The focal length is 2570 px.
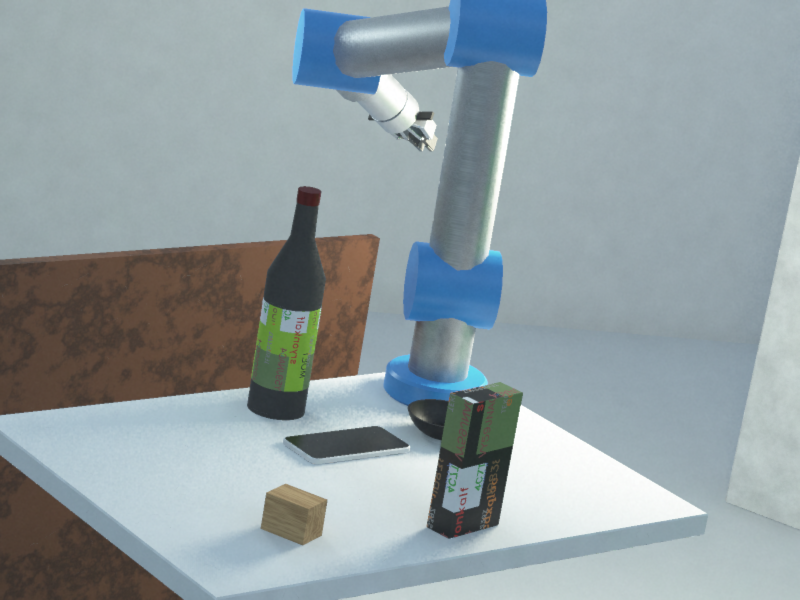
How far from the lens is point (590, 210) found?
6.041 meters

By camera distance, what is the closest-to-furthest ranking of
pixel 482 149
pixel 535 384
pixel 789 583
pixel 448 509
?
pixel 448 509, pixel 482 149, pixel 789 583, pixel 535 384

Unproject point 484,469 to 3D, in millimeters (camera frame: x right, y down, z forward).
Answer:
(100, 201, 3043)

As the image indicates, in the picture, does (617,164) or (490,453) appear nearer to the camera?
(490,453)

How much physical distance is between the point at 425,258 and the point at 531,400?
7.371ft

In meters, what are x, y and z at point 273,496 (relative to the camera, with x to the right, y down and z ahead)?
(-0.146, 0.227, 2.960)

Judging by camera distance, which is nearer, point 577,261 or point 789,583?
point 789,583

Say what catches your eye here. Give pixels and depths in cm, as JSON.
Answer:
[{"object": "bottle", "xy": [289, 319], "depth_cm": 327.3}, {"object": "box", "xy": [474, 459], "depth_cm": 302.1}]

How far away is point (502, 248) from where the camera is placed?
237.31 inches

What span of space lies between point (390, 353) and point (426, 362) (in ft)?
7.593

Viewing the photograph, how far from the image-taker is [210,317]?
11.854ft

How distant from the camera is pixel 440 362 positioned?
343.8cm

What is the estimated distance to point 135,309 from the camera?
11.574ft

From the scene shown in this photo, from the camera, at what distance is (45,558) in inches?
141.03

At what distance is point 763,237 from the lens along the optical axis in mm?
6156

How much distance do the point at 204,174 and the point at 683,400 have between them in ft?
3.923

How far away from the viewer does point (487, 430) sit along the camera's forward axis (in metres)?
3.021

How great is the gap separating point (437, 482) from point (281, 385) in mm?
345
